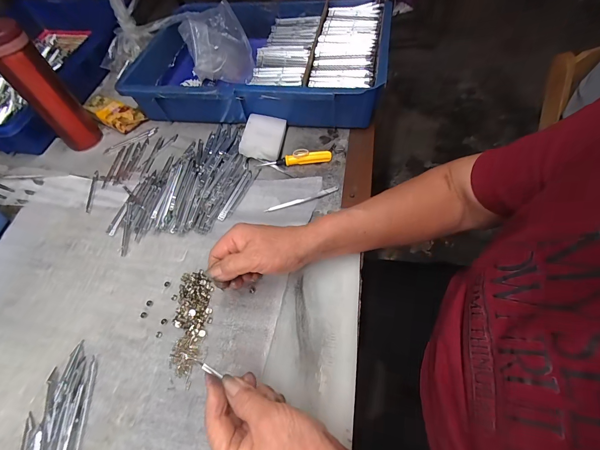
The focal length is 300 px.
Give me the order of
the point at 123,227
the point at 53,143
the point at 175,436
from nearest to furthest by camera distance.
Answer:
the point at 175,436 → the point at 123,227 → the point at 53,143

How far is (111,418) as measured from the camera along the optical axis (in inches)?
11.71

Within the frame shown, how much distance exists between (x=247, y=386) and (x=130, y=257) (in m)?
0.248

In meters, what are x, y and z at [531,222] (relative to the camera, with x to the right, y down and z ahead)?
(0.184, -0.002, 0.237)

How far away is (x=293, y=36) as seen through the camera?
54.2 cm

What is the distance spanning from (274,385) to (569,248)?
0.265 metres

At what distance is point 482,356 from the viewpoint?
0.259 metres

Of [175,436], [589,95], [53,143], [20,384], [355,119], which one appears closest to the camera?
[175,436]

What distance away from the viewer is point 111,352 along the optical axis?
1.084ft

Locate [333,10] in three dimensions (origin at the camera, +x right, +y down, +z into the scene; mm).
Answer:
(61, -383, 534)

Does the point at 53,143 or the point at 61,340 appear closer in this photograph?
the point at 61,340

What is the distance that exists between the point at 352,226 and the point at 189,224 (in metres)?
0.222

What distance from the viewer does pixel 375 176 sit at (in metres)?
1.170

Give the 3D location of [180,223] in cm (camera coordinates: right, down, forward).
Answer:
(-15.9, -0.2, 39.8)

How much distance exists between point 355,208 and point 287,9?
45.9 cm

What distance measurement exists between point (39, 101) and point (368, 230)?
0.503m

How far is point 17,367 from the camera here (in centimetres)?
33.1

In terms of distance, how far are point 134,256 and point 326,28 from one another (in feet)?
1.536

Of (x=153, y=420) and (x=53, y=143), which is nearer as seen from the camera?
(x=153, y=420)

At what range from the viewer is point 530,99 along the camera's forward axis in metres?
1.583

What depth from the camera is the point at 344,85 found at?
438 mm

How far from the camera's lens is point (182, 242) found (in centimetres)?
39.6

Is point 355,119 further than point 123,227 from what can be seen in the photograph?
Yes
